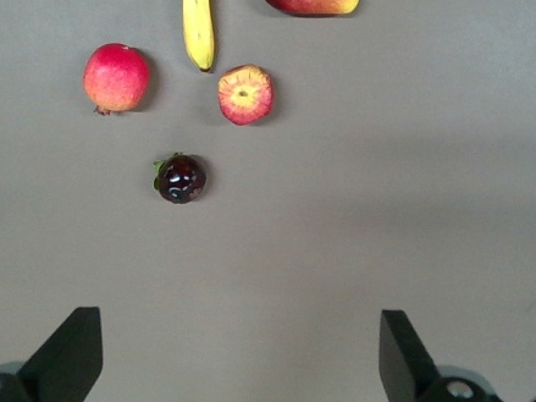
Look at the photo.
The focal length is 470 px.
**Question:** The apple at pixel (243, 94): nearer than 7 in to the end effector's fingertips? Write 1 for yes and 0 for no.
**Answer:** 0

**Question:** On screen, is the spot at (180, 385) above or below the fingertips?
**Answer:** below

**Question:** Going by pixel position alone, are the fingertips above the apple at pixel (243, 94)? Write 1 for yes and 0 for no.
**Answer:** 0

